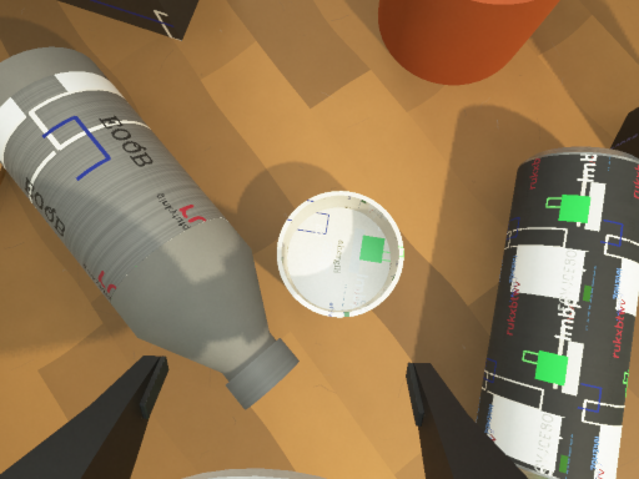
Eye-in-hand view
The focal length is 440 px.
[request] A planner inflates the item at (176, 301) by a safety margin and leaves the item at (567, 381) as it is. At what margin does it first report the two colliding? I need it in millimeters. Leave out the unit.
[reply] 81
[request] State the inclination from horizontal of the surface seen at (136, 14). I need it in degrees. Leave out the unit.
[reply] 90
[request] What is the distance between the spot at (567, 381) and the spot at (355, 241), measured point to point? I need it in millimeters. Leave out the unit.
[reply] 108
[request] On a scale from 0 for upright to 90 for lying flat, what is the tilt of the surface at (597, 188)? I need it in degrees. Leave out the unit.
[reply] 78
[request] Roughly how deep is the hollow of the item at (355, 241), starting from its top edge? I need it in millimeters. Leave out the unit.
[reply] 26
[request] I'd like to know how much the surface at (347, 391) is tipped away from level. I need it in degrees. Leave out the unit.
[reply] 0
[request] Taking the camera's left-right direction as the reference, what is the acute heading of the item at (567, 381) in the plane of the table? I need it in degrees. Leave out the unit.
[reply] 78
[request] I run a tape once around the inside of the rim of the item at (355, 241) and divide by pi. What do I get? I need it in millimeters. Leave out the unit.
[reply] 52
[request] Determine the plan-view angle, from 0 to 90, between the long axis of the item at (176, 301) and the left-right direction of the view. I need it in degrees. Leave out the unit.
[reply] 49
